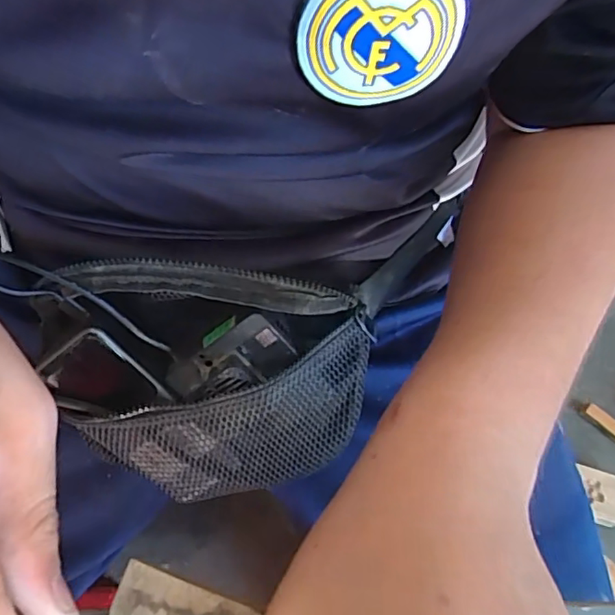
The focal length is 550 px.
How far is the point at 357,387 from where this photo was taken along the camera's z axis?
347 mm

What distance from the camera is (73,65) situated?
21.7cm

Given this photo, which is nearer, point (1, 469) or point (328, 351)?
point (1, 469)

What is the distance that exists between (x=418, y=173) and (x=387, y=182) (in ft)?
0.087

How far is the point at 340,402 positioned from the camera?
341 millimetres

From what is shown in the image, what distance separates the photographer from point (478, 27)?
19.6 centimetres

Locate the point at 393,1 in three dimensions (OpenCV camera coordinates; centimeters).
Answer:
(2.8, -10.1, 18.0)

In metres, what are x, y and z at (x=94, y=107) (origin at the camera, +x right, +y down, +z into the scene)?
(-0.093, -0.088, 0.236)

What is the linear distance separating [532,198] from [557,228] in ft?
0.089

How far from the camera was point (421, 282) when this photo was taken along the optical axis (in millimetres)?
369

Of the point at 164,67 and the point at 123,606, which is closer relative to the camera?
the point at 123,606

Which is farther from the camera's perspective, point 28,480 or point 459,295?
point 459,295

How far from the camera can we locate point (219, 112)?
9.20 inches

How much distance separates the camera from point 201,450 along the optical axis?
32.7 cm

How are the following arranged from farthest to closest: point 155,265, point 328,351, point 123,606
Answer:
point 328,351 → point 155,265 → point 123,606

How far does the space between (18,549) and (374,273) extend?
9.72 inches

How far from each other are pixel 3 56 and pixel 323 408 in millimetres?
243

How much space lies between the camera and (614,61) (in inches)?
9.40

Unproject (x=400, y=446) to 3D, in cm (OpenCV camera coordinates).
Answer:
(2.9, 4.4, 17.4)

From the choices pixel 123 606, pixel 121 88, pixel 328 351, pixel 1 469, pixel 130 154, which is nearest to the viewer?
pixel 1 469

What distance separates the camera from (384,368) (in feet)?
1.236

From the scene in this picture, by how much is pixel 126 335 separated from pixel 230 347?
0.061 metres

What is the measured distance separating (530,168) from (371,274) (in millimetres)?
113
